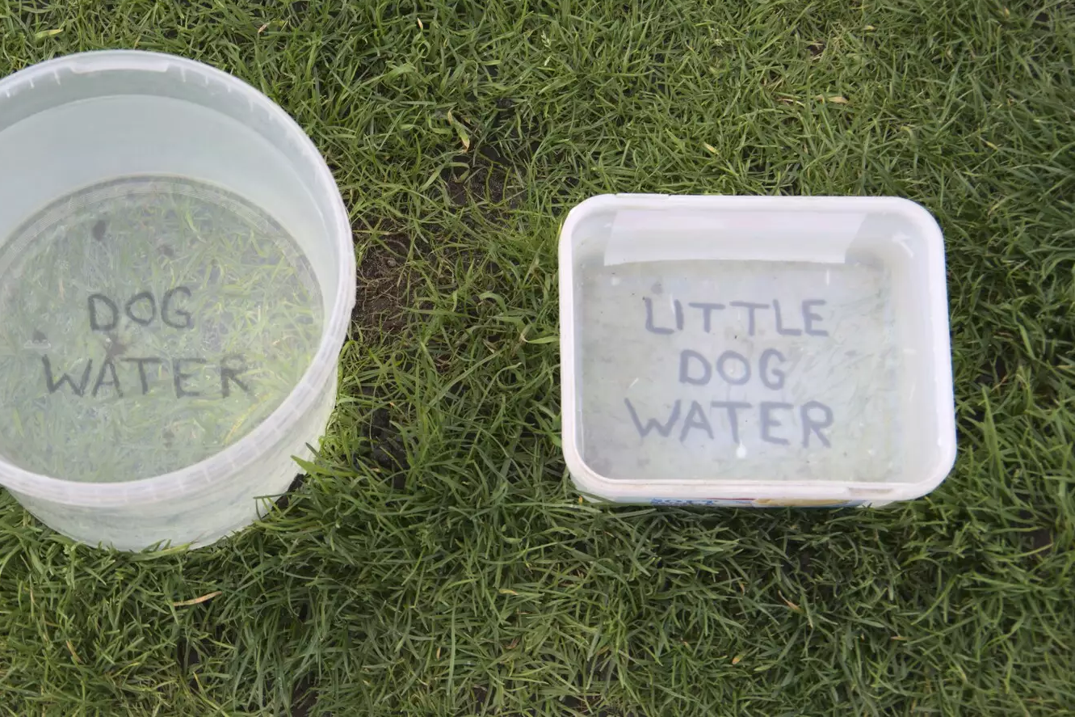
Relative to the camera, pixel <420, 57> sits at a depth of 0.807m.
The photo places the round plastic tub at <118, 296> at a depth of 0.776m.
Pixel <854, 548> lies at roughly 0.739m from the camera.
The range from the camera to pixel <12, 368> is 0.761m.
